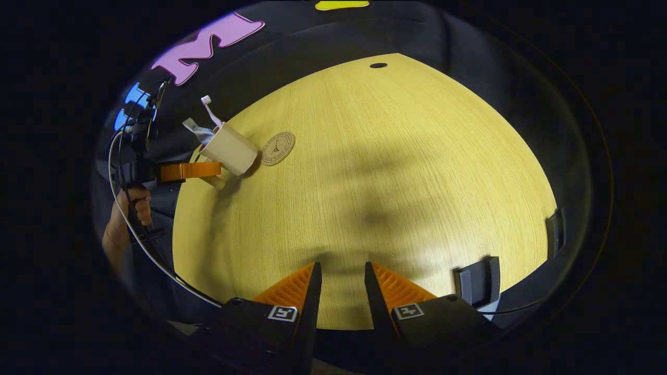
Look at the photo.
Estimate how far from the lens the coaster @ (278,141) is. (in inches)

13.1 inches or so.

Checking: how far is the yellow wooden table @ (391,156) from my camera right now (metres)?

0.220 metres, roughly.

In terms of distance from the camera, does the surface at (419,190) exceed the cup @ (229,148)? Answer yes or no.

No.

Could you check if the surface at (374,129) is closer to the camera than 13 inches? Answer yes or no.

Yes.

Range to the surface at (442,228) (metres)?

0.157 metres, roughly.

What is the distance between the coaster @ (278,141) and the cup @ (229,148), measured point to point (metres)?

I get 0.117 metres.

